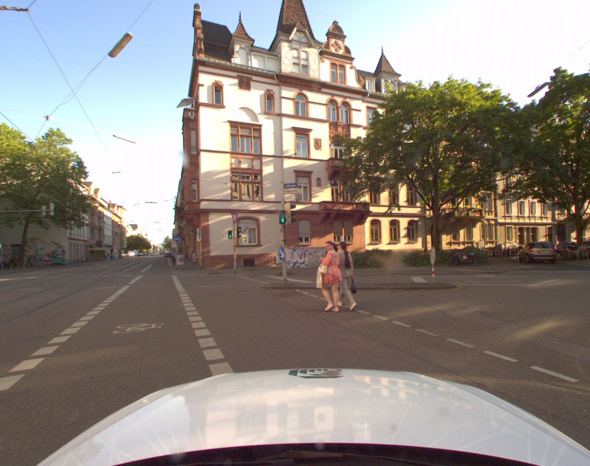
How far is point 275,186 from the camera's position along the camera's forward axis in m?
29.4

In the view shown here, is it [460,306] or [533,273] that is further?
[533,273]

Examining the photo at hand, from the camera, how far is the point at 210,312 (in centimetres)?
794

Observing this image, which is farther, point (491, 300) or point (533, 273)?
point (533, 273)

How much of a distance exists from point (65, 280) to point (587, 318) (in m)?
24.4

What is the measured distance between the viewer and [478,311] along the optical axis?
284 inches

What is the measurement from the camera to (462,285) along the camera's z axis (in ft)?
37.8

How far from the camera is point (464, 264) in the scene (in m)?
21.8

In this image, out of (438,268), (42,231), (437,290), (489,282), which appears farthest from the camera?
(42,231)

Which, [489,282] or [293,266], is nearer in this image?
[489,282]

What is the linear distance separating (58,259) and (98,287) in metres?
47.5

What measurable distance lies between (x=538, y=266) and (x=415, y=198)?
1652 cm

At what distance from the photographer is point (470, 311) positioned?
7.35 metres

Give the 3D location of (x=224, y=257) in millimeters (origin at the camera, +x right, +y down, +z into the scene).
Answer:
(-5790, 1984, 27411)

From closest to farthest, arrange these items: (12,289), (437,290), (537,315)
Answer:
1. (537,315)
2. (437,290)
3. (12,289)

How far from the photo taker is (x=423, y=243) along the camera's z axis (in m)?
35.2

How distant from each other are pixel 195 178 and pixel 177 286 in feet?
52.7

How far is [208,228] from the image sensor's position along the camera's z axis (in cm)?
2708

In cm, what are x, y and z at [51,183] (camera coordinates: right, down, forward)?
(-3828, -772, 5398)

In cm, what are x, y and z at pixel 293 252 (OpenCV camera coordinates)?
(-3, 147, 2498)

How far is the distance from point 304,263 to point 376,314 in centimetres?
1809

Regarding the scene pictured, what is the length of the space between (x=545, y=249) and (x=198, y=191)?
27383mm

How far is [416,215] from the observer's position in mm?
34999
